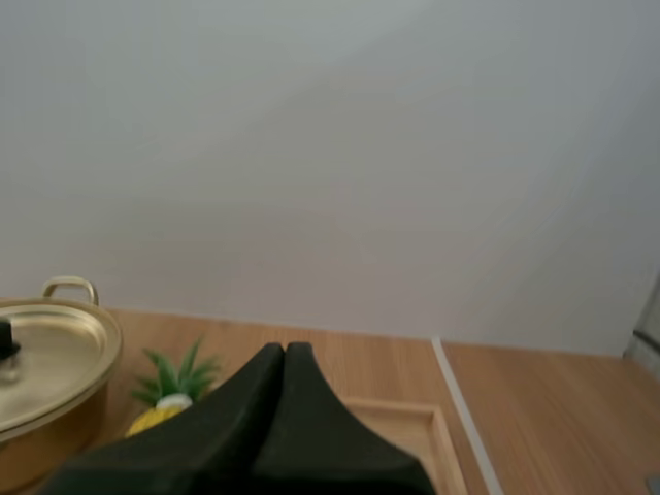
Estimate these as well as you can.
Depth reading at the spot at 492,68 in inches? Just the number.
15.9
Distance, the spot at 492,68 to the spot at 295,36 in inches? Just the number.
8.0
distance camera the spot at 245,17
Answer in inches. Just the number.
15.3
